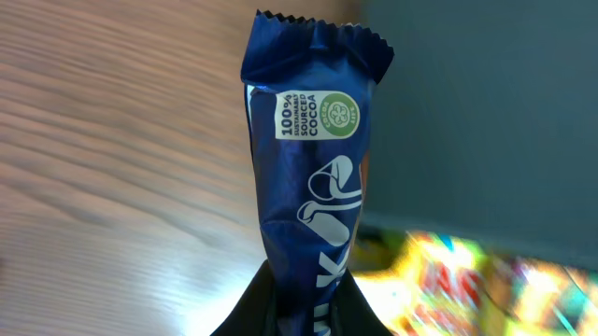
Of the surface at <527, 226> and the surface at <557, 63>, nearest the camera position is the surface at <527, 226>.
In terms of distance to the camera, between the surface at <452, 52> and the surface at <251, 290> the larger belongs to the surface at <452, 52>.
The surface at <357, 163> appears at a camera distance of 64 mm.
